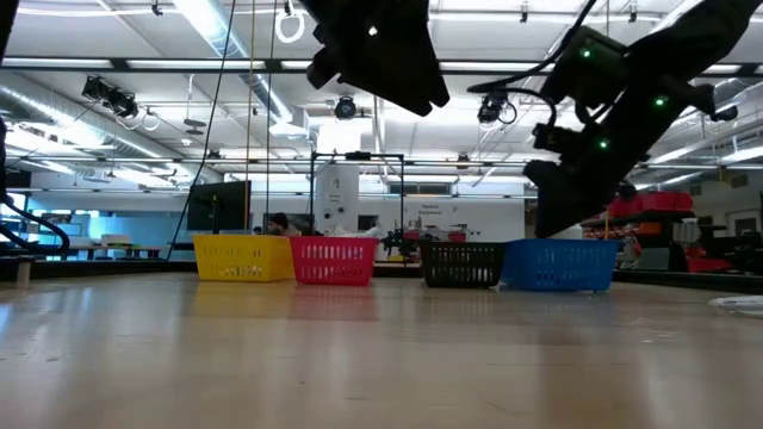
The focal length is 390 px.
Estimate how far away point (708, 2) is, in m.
0.373
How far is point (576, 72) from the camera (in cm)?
38.7
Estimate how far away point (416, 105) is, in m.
0.321
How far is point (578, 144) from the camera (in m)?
0.430
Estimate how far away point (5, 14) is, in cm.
37.7
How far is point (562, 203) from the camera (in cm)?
38.6
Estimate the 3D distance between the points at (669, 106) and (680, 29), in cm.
7.0
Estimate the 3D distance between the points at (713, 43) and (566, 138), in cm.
14.7
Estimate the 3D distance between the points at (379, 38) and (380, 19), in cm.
1.8
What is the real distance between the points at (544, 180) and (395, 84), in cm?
18.7
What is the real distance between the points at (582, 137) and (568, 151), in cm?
2.1
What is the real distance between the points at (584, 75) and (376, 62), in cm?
21.8
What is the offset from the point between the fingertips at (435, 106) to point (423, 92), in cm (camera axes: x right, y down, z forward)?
-1.2, -0.4, -2.2
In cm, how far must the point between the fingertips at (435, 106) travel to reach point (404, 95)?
2.7
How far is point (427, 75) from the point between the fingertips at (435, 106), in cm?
3.5
